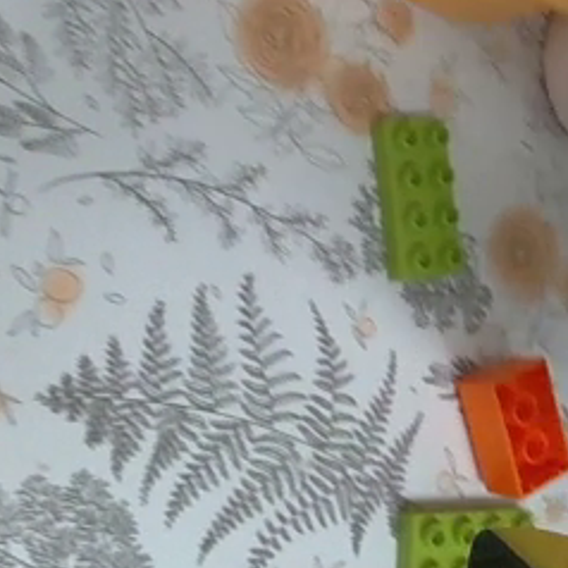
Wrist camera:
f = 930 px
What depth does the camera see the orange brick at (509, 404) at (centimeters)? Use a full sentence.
Seen from the camera, the orange brick at (509, 404) lies at a depth of 36.4 centimeters.
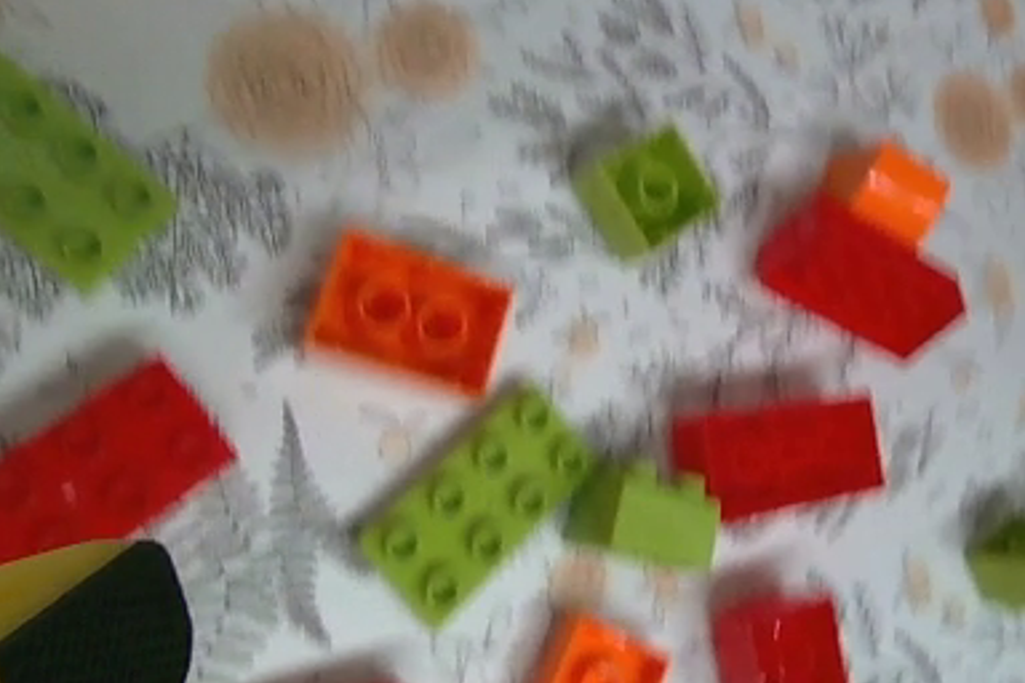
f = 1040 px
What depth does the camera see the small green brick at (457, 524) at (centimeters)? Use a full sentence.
Seen from the camera, the small green brick at (457, 524) lies at a depth of 27.3 centimeters.
